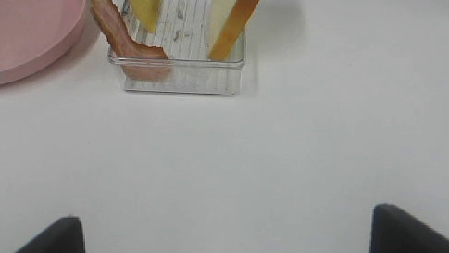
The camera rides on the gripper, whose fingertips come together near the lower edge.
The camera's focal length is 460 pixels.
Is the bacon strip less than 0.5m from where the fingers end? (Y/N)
Y
